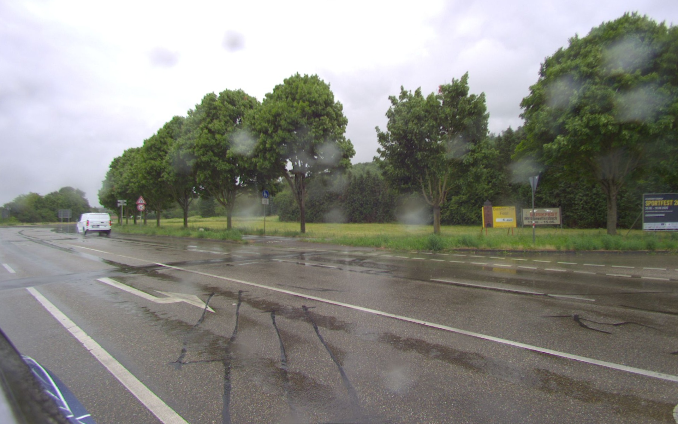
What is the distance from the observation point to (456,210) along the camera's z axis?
147 ft

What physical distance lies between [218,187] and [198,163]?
4.61 meters

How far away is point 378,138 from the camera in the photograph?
21.3 metres

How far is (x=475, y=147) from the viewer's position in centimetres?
1951

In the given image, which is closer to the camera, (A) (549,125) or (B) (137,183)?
(A) (549,125)

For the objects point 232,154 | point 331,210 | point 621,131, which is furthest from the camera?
point 331,210

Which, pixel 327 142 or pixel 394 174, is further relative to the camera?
pixel 327 142

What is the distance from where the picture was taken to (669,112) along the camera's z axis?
1598cm

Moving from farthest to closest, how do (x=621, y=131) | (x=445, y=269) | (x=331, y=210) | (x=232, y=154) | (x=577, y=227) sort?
(x=331, y=210) → (x=577, y=227) → (x=232, y=154) → (x=621, y=131) → (x=445, y=269)

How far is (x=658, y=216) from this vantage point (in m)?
21.1

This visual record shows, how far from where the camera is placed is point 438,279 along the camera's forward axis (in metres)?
20.7

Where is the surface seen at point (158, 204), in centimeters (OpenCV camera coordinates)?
(-2236, -73, 4503)

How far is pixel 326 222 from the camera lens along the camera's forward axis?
2529 inches

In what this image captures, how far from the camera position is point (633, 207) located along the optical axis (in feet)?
114

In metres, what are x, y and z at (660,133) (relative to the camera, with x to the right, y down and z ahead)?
(15.07, -3.49, 16.24)

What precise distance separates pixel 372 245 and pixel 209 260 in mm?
7816

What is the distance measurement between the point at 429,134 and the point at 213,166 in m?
16.8

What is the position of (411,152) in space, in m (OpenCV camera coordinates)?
(4.42, -3.21, 19.97)

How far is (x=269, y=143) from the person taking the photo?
2163 cm

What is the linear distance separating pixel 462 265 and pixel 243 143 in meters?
15.4

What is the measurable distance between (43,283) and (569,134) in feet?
76.7

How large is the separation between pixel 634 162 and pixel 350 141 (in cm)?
1773

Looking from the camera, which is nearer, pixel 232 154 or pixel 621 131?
pixel 621 131
